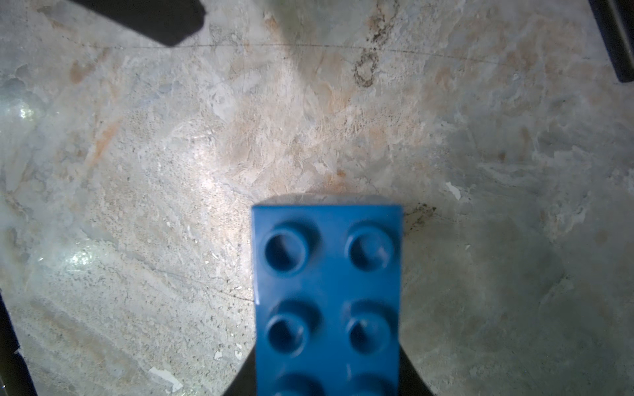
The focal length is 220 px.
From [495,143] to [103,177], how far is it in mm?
226

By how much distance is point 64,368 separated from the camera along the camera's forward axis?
138 mm

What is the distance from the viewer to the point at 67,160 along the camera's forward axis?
13.2 centimetres

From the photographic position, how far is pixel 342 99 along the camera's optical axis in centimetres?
12.5

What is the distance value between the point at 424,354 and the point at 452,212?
7.9 centimetres

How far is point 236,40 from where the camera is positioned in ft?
0.412

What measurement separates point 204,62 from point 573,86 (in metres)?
0.205

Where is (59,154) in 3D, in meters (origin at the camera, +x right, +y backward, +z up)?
(-0.156, -0.132, 0.023)

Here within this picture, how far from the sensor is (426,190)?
126 millimetres

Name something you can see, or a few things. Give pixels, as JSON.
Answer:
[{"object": "dark-blue brick", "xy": [327, 291]}]

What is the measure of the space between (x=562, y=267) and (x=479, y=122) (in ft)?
0.295

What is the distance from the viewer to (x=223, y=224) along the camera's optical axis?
13.1 cm

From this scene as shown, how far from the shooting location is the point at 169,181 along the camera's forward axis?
0.131m

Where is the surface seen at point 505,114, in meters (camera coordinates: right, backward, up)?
(0.101, -0.123, 0.042)

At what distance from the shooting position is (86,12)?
0.421 feet
